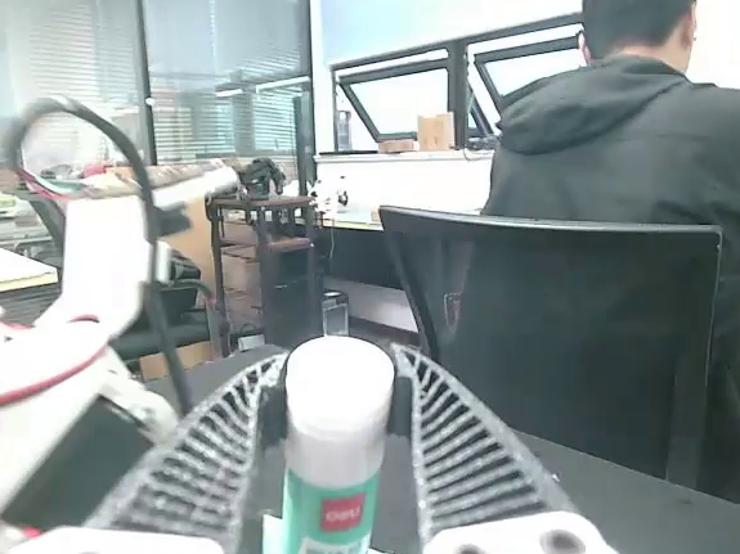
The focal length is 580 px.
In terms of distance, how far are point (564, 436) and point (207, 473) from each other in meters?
0.673

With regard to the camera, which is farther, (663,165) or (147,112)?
(147,112)

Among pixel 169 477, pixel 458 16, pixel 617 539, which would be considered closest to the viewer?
pixel 169 477

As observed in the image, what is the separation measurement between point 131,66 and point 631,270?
327.7 cm

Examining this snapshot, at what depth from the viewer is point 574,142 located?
2.285 ft

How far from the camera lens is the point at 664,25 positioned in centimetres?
73.3

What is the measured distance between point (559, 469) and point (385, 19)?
310.5 centimetres

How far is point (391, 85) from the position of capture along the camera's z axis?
10.208 feet

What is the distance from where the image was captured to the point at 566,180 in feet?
2.291

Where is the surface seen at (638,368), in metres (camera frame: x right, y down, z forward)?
(0.281, 0.095, 0.613)

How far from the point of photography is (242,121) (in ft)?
11.686

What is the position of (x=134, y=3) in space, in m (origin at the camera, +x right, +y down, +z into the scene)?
(-1.284, -1.496, 3.180)

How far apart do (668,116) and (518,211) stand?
0.199 meters

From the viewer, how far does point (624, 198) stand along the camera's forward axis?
64.6cm

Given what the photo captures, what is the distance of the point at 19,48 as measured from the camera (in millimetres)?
2928

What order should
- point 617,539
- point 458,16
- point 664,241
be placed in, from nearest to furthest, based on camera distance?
point 617,539 < point 664,241 < point 458,16

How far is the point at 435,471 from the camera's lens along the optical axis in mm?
95

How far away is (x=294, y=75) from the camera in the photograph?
11.995 feet

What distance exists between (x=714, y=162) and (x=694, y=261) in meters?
0.128

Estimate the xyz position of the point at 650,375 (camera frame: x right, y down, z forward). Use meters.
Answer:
(0.292, 0.103, 0.610)

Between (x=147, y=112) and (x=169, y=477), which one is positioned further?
(x=147, y=112)
